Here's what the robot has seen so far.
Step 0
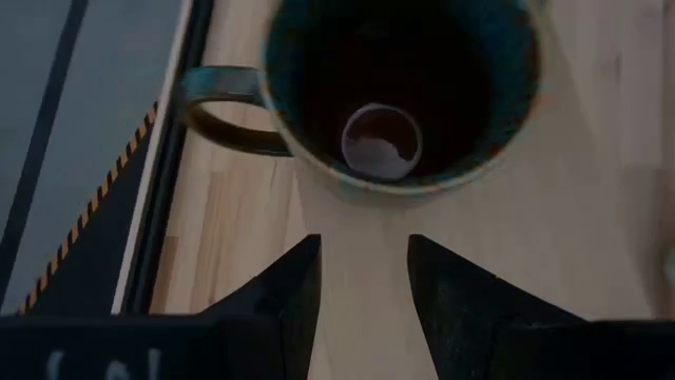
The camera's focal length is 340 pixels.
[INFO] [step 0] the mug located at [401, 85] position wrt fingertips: 2.7 cm to the right, 4.6 cm up, 11.9 cm forward
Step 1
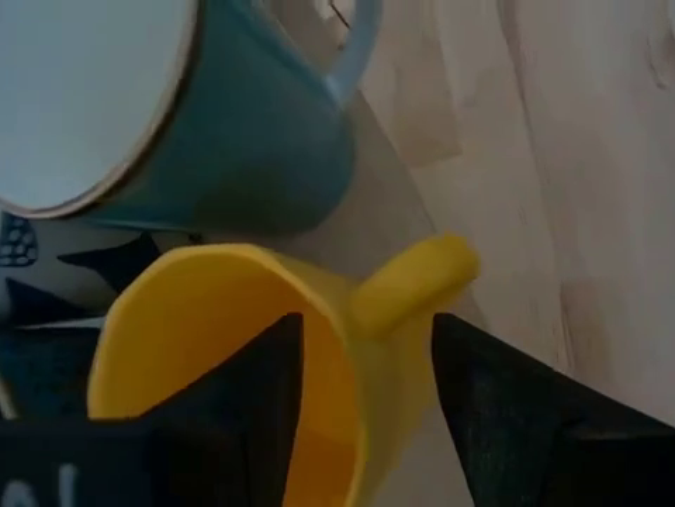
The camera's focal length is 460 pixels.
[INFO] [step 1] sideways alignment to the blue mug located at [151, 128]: 5.4 cm to the left
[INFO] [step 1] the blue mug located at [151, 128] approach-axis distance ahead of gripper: 1.5 cm
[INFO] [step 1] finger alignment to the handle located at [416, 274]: 1.2 cm to the right, 0.9 cm up
